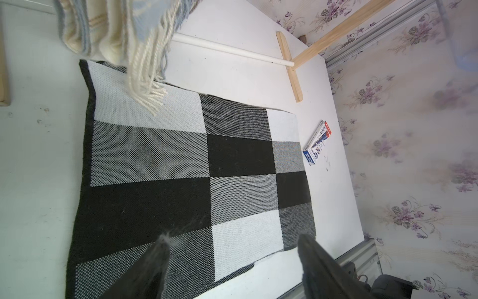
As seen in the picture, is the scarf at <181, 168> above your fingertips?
Yes

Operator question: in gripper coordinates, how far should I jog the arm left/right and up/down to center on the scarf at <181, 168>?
8.5 centimeters to the left, 5.7 centimeters down

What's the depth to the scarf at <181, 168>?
Around 26.0 centimeters

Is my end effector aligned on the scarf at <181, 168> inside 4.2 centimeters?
No

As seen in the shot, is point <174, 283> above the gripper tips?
No

